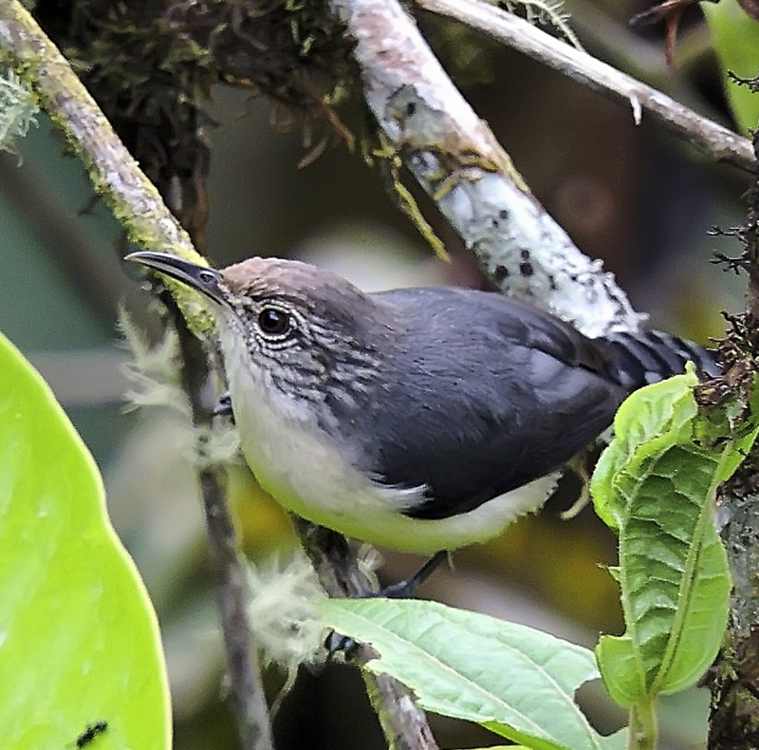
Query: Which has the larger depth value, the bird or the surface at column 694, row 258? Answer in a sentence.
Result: Measured from the camera, the farther of the bird and the surface at column 694, row 258 is the surface at column 694, row 258.
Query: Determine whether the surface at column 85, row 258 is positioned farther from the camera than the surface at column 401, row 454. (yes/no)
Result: Yes
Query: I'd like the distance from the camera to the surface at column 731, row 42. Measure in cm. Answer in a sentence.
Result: Looking through the camera, the surface at column 731, row 42 is about 23.4 cm away.
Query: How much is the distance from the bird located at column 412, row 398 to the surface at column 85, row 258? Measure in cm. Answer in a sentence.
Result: The 3D distance between the bird located at column 412, row 398 and the surface at column 85, row 258 comes to 9.0 cm.
